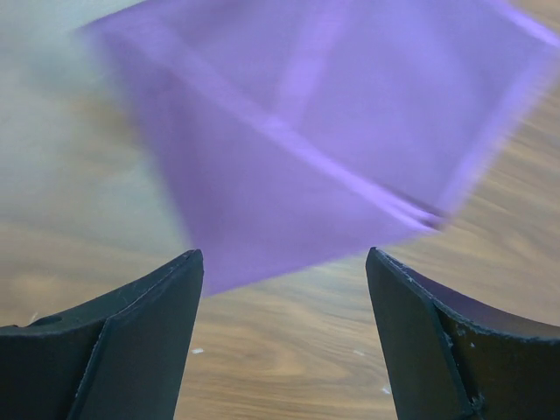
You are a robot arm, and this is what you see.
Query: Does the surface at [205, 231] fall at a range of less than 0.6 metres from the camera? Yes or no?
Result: Yes.
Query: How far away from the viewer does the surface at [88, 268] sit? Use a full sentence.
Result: Seen from the camera, the surface at [88, 268] lies at a depth of 0.301 metres.
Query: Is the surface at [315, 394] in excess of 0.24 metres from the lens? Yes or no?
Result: Yes.
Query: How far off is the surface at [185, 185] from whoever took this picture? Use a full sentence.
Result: The picture puts the surface at [185, 185] at a depth of 0.285 metres.
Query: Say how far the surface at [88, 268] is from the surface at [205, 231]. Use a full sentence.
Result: Measured point to point, the surface at [88, 268] and the surface at [205, 231] are 0.109 metres apart.
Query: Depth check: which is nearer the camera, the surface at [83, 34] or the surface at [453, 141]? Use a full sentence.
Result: In this photo, of the surface at [83, 34] and the surface at [453, 141], the one closer to the camera is the surface at [83, 34].
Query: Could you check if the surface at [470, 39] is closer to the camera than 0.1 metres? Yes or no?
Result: No.
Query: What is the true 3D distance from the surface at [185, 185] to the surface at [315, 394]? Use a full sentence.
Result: The Euclidean distance from the surface at [185, 185] to the surface at [315, 394] measures 0.260 metres.
